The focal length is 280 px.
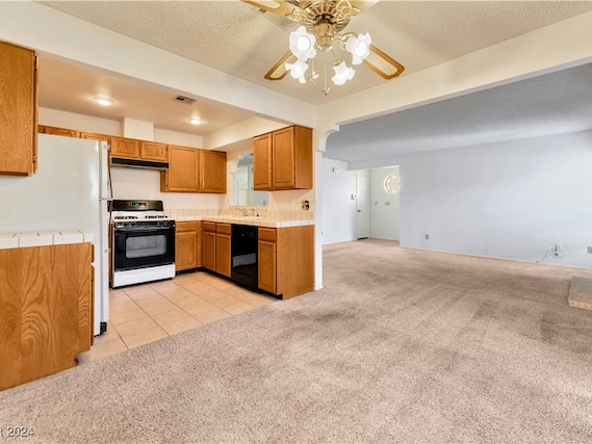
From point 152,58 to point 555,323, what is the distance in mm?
4297

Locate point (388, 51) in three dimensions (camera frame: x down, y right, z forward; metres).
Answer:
(-1.45, 0.79, 2.31)

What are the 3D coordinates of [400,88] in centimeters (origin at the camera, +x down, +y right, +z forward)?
(-135, 106, 276)

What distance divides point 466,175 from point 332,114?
4.37 metres

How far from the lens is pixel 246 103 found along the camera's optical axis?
9.63ft

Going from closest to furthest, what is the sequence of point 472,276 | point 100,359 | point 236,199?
point 100,359, point 472,276, point 236,199

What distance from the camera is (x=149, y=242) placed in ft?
13.3

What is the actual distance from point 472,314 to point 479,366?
3.50 ft

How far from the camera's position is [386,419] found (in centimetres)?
140

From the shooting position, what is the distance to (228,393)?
5.37ft

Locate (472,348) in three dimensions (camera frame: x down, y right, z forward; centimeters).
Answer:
(98, 137, 208)

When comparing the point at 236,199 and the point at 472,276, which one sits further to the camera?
the point at 236,199

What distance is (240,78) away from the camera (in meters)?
2.87

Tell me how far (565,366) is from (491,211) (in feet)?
15.7

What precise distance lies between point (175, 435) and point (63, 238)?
4.69 ft

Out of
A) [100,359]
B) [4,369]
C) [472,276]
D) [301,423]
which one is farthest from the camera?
[472,276]

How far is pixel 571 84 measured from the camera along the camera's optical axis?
9.70 feet

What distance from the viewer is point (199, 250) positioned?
186 inches

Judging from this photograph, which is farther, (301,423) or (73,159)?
(73,159)

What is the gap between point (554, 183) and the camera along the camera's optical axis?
5006mm

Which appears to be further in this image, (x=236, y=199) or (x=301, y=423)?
(x=236, y=199)

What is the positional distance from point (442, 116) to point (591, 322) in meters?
3.06

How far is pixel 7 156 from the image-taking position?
6.09ft
